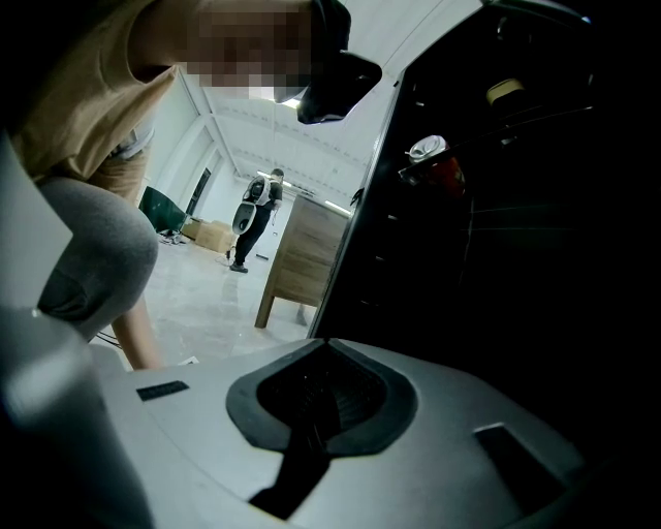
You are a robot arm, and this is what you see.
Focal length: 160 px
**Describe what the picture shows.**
A wide-angle view over a grey gripper shows a person in a tan shirt and black cap leaning in close, a dark shelved unit holding a can on the right, and another person standing further back in a bright white room.

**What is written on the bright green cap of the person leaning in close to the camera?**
The cap is black, not green.

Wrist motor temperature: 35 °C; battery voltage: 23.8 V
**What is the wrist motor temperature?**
35 °C

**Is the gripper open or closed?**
It looks closed.

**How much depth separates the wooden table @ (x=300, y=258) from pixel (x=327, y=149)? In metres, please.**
2.44

